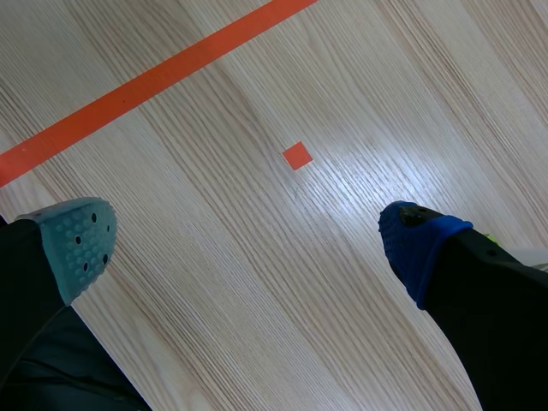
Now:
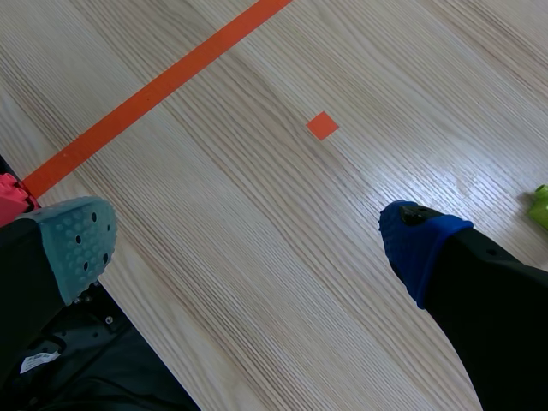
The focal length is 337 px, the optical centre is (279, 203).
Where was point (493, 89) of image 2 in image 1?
[448, 143]
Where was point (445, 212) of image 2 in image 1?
hidden
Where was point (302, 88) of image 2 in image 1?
[283, 115]
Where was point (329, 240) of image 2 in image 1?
[290, 266]
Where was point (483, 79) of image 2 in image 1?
[442, 132]
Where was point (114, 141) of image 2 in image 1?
[83, 142]
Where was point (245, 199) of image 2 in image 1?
[216, 220]
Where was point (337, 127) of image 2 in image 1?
[311, 159]
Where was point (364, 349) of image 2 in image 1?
[308, 364]
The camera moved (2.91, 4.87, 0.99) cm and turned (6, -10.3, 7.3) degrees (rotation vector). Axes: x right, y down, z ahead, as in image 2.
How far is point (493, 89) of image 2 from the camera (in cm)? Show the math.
Same point in image 1: (448, 143)
Lens distortion: small
Corrected for the turn = (448, 143) rotated by (-6, 10.3, -7.3) degrees = (520, 147)
Parallax in y = 147 - 89 = 58 px
Pixels from centre = 147 - 203 = -56 px
Depth = (focal length * move down - pixels from centre * move ahead) / parallax = (337 * 4.87 - (-56) * 0.99) / 58 = (1641.19 - (-55.44)) / 58 = 1696.63 / 58 = 29.3 cm
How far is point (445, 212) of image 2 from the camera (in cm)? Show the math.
Same point in image 1: hidden, so can't triangulate
Estimated depth ~ 26.4 cm
